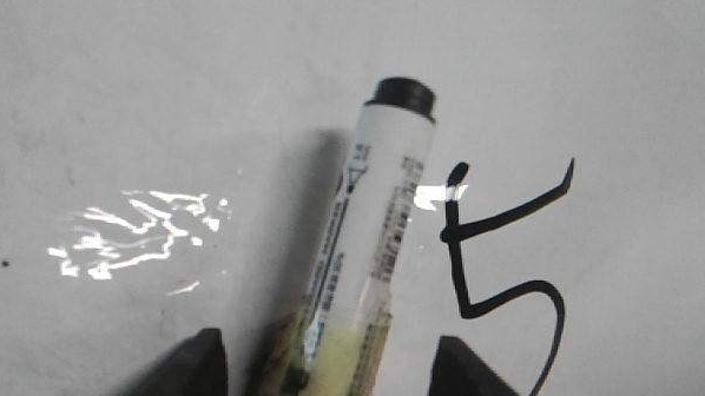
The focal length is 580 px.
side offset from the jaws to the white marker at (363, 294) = Right by 0.7cm.
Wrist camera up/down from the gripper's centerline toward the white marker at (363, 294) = Up.
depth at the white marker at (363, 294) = 11.0cm.
